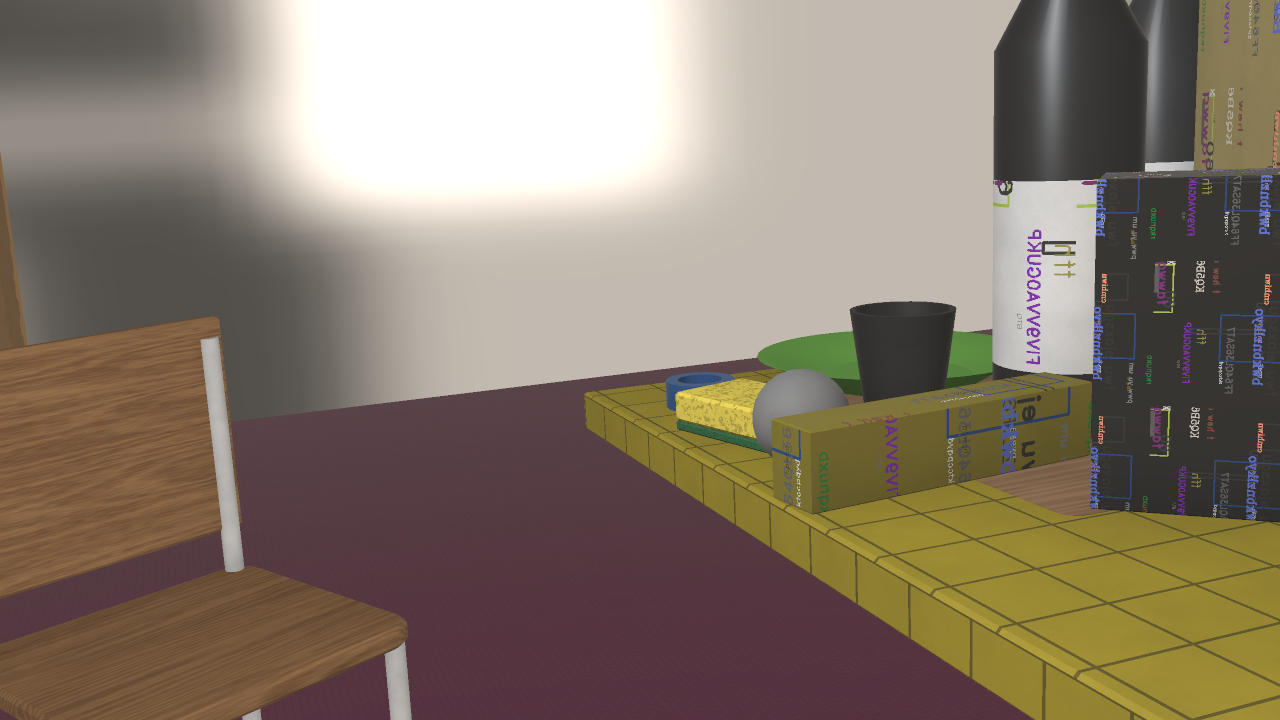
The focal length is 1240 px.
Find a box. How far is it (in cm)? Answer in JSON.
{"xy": [928, 440], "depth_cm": 65.5}
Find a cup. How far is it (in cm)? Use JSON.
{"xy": [902, 347], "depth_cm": 76.1}
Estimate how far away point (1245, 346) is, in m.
0.57
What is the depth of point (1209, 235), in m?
0.57
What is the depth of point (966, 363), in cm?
95.7
